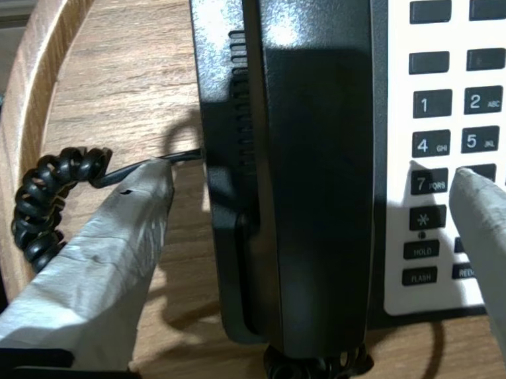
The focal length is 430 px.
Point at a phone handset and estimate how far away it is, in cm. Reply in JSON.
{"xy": [310, 152], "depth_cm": 12.4}
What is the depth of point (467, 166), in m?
0.17
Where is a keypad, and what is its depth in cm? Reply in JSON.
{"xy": [473, 139], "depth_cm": 16.6}
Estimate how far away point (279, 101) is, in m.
0.12
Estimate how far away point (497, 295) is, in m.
0.11
